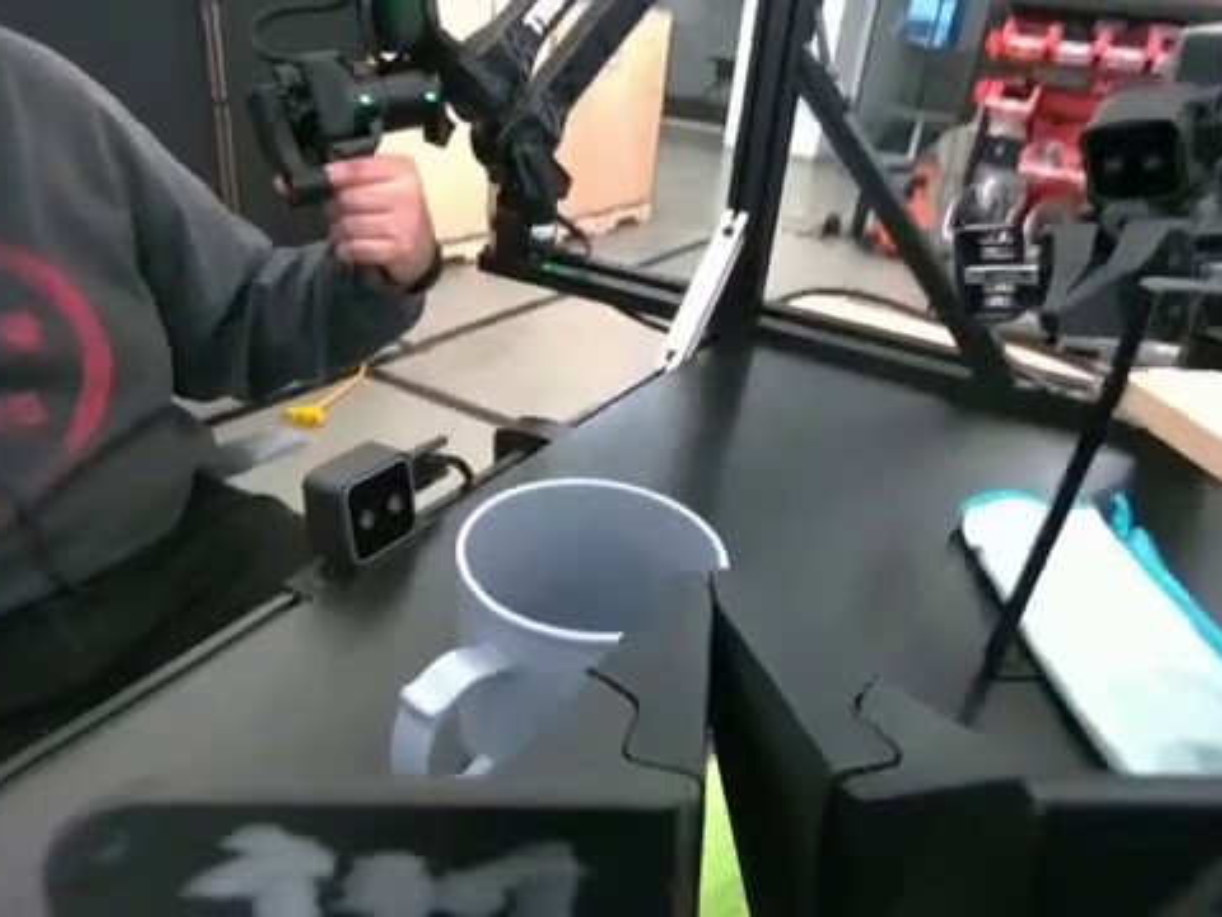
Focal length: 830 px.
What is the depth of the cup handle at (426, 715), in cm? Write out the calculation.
Actual span ≈ 3.8 cm
Opposite edges: (392, 760), (480, 648)
Apparent span = √((480 - 392)² + (760 - 648)²) = 142 px
Depth = focal length · actual span / apparent span = 830 · 3.8 / 142 = 22.2 cm
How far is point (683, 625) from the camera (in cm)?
8.6
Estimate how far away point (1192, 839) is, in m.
0.035
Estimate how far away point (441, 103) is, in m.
0.712
